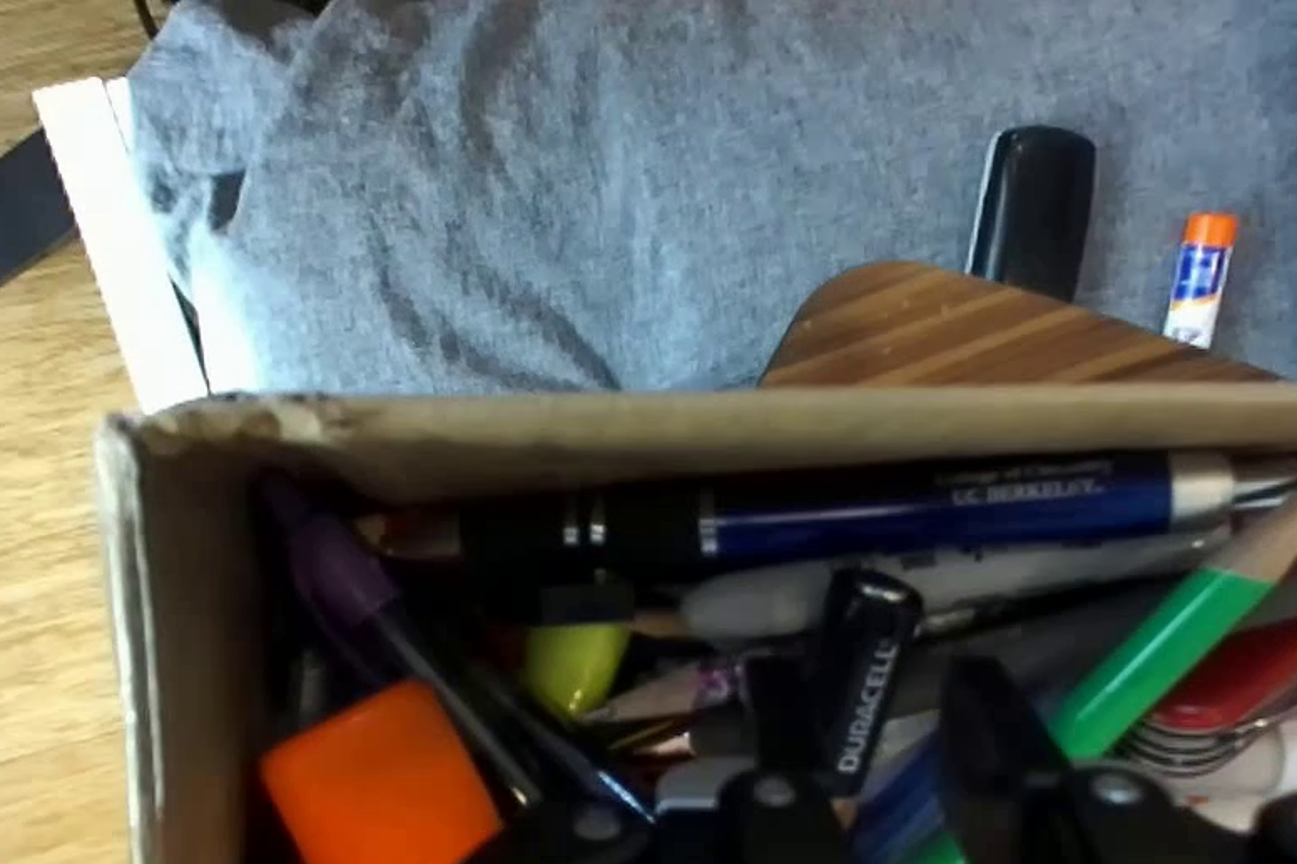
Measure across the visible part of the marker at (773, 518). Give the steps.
Physical size ≈ 13.5 cm
Opposite edges: (378, 548), (1296, 479)
Apparent size = √((1296 - 378)² + (548 - 479)²) = 921 px
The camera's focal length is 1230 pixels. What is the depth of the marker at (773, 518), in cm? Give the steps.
Distance from the camera = focal length · physical size / apparent size = 1230 · 13.5 / 921 = 18.0 cm
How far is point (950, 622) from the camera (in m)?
0.190
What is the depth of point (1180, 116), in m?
0.717
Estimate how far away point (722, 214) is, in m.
0.698
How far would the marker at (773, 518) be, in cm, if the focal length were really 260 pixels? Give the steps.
Distance from the camera = focal length · physical size / apparent size = 260 · 13.5 / 921 = 3.8 cm
